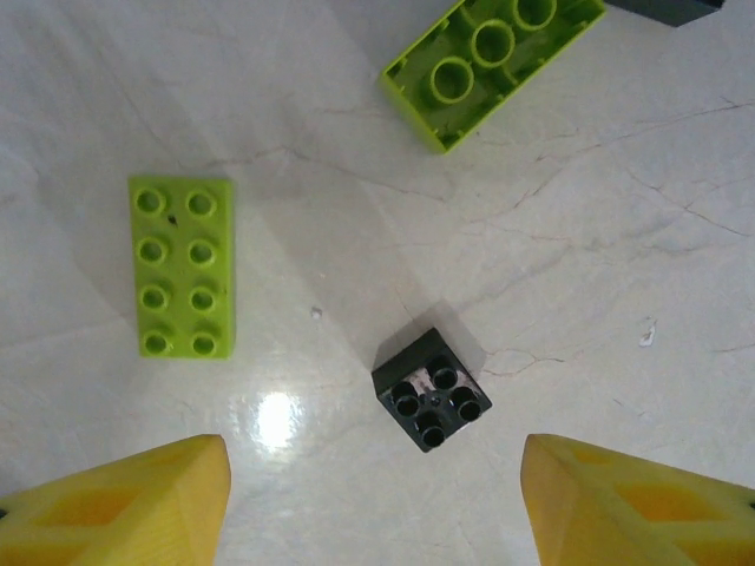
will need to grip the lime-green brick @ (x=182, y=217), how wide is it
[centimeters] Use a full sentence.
The breadth of the lime-green brick @ (x=182, y=217) is about 3.2 cm.
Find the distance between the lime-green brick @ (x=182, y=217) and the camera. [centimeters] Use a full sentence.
The depth of the lime-green brick @ (x=182, y=217) is 15.2 cm.
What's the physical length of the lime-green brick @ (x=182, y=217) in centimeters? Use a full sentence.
In real life, the lime-green brick @ (x=182, y=217) is about 6.1 cm long.
